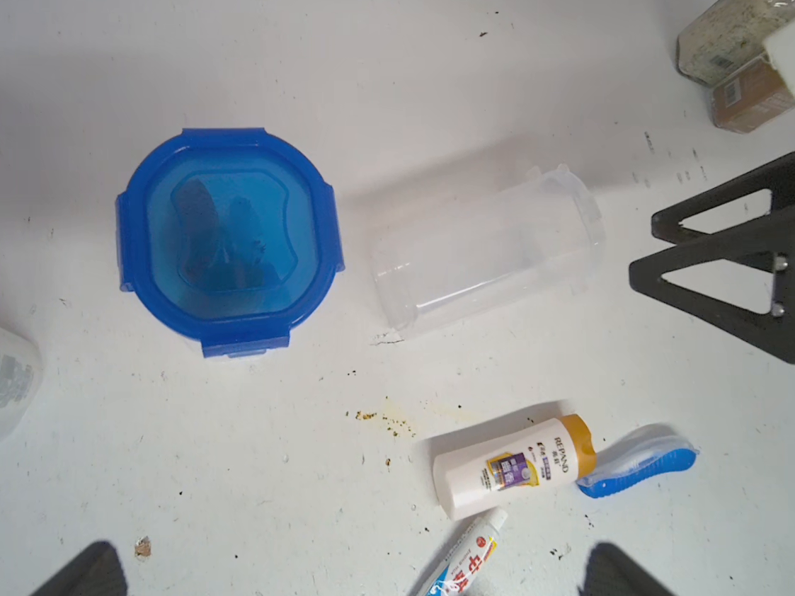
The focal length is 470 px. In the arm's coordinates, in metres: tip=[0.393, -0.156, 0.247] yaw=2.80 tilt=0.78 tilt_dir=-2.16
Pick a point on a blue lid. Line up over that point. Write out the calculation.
Blue lid: at (226, 210)
Where the gripper would land: (249, 472)
Error right in the picture ≈ -0.024 m
Error up in the picture ≈ 0.105 m
Picture right, in the arm's axes = (cos(yaw), sin(yaw)) = (cos(2.80), sin(2.80)) = (-0.942, 0.335)
Picture up, in the arm's axes = (-sin(yaw), cos(yaw)) = (-0.335, -0.942)
Move = error right * picture right + error up * picture up = -0.024 * (-0.942, 0.335) + 0.105 * (-0.335, -0.942) = (-0.013, -0.107) m
New position = tip + move = (0.393, -0.156) + (-0.013, -0.107) = (0.380, -0.263) m
Distance to move = sqrt((-0.013)^2 + (-0.107)^2) = 0.108 m
Lined up before moving (within 0.02 m)? 0.108 >= 0.02, so no
